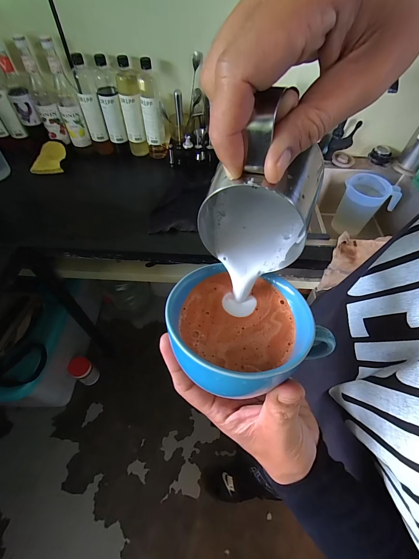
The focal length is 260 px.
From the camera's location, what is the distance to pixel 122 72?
746 mm

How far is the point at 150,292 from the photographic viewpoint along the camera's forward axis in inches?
58.92

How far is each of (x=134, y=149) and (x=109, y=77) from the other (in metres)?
0.209

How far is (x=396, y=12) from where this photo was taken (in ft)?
0.343

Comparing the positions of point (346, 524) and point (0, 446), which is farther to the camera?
point (0, 446)

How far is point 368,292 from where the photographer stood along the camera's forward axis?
26.1 centimetres

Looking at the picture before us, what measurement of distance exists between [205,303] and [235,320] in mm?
25

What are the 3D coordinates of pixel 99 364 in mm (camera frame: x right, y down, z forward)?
(-592, 458, 1392)

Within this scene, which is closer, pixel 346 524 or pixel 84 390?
pixel 346 524

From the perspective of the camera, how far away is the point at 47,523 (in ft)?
3.398

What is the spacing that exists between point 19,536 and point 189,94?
174.6cm

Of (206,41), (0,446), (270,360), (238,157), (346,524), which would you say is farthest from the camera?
(0,446)

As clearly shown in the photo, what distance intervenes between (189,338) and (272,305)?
0.065 metres

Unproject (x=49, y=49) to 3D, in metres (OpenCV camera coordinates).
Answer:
(-0.428, -0.613, 0.689)

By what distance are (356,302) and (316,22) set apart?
0.245m

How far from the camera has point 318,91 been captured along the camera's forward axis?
126mm

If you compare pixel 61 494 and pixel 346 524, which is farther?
pixel 61 494

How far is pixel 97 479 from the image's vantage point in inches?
44.30

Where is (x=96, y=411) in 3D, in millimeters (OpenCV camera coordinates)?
(-560, 656, 1281)

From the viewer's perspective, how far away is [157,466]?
1.164 m

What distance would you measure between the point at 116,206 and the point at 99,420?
3.458 feet

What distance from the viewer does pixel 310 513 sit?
0.209 meters

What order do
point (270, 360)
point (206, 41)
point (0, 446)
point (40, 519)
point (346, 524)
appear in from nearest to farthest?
point (270, 360), point (346, 524), point (206, 41), point (40, 519), point (0, 446)
